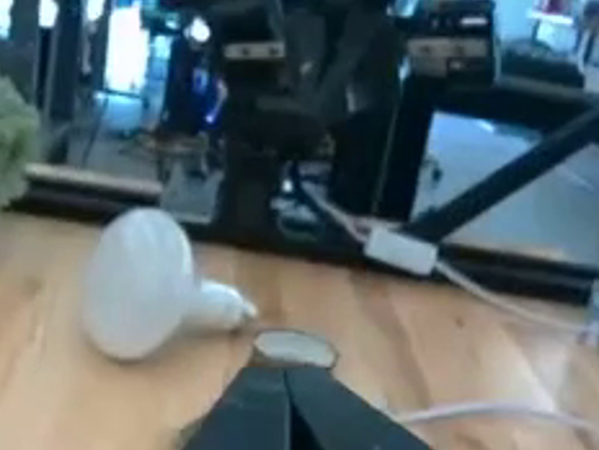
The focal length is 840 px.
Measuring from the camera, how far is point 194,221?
0.758 m

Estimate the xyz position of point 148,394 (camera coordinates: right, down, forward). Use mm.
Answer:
(-90, 100, 483)

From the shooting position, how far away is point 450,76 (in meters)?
0.537

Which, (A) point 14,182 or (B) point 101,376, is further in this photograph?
(A) point 14,182

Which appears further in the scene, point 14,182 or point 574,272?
point 574,272

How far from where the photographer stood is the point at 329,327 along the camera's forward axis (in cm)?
63.6

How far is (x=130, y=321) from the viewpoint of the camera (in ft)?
1.652

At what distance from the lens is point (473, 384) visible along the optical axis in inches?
23.03

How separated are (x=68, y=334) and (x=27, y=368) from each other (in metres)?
0.055

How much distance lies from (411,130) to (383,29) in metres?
0.718

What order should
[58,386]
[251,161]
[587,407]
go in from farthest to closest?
[251,161]
[587,407]
[58,386]

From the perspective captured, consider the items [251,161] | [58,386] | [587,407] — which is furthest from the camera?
[251,161]

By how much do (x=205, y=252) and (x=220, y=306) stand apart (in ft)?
0.596

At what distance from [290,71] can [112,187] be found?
0.338m

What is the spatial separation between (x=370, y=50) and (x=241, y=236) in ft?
0.938

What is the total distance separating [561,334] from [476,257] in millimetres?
129

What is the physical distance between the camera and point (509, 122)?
1087mm

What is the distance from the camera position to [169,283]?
49.9cm

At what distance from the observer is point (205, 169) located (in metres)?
0.900

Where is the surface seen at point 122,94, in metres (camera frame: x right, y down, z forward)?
(-0.797, -0.580, 3.696)

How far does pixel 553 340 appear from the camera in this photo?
69.7 centimetres

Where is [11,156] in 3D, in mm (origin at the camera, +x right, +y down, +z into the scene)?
(-219, -52, 615)
